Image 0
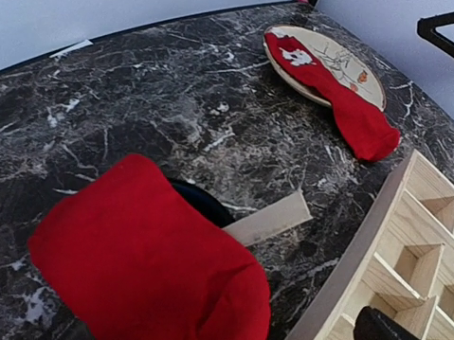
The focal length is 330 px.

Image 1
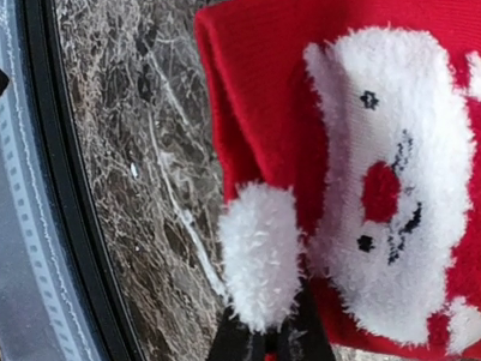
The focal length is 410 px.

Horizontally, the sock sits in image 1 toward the right.
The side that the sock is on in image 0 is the right.
